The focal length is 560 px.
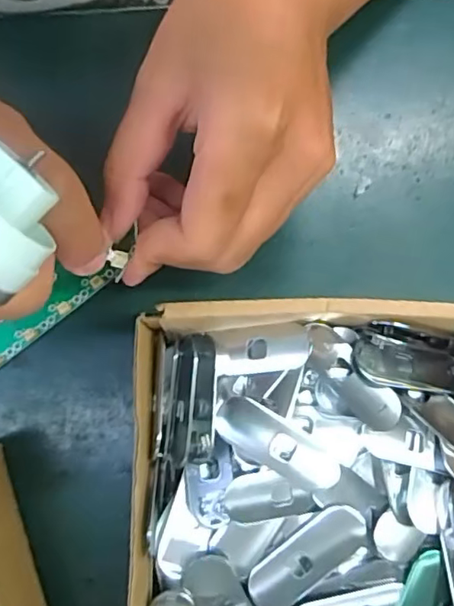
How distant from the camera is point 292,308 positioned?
206 millimetres

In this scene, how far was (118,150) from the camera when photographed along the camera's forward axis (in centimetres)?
19.6

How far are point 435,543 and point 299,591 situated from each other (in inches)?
2.14

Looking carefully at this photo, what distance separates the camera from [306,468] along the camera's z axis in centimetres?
21.4

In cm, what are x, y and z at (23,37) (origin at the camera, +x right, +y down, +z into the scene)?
(-10.8, -14.1, 29.8)

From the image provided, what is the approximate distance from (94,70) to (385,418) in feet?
0.789

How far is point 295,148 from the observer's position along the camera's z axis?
0.569 feet

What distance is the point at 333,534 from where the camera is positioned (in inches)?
8.23

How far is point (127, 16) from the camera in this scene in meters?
0.306

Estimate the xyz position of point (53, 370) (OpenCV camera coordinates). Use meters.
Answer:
(-0.078, 0.030, 0.258)

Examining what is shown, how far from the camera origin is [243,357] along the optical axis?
0.227 metres

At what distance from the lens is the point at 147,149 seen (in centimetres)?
19.2

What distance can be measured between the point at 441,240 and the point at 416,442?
0.357 ft

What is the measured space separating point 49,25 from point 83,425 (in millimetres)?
210

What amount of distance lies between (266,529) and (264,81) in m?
0.165

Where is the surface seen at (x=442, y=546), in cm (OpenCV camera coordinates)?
(8.1, 9.1, 20.8)

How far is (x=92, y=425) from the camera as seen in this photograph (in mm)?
258
